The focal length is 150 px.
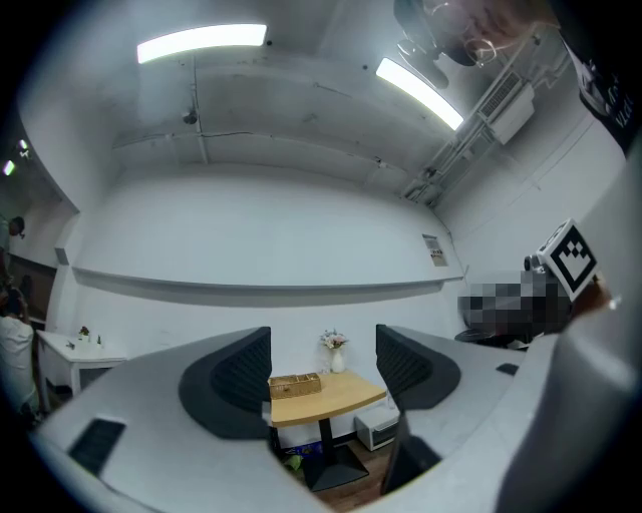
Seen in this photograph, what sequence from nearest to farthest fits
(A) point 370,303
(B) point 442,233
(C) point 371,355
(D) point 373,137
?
(C) point 371,355 < (A) point 370,303 < (D) point 373,137 < (B) point 442,233

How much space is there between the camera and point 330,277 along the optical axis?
1324mm

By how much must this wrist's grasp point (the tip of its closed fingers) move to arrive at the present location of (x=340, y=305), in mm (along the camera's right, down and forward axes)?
(150, 427, 1287)

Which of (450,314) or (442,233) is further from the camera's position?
(442,233)

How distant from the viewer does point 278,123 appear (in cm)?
144.1

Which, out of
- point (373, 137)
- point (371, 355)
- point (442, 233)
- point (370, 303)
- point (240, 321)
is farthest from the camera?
point (442, 233)

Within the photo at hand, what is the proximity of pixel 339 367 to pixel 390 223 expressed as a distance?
179.6cm

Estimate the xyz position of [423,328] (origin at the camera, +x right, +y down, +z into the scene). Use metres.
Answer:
(1.207, 0.889, 1.531)

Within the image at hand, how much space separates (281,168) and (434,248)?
2547 millimetres

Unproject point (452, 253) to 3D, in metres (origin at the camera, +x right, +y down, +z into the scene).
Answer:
(2.257, -0.017, 2.181)

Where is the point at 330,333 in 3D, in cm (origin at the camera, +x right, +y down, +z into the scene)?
(5.5, 65.6, 118.0)

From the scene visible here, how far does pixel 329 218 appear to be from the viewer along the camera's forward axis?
1.65 meters

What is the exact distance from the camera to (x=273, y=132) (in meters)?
1.41

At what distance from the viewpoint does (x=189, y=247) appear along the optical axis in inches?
41.11

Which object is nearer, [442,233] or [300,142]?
[300,142]

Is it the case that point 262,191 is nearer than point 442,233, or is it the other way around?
point 262,191

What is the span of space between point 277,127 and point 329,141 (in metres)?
0.67

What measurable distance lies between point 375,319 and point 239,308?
1.28 m

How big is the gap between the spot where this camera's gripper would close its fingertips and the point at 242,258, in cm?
125.6

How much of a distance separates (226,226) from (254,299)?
2.326 ft

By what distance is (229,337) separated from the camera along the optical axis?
0.07m

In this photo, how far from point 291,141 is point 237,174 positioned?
0.76 meters

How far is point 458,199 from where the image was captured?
7.111 feet

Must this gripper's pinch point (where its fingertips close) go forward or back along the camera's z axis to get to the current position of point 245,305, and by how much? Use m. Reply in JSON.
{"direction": "forward", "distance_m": 1.037}

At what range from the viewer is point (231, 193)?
1423 mm

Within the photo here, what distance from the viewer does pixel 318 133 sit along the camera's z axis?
1.62 m

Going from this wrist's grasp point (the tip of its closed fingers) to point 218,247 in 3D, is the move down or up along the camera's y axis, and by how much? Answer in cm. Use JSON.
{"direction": "up", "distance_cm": 11.3}
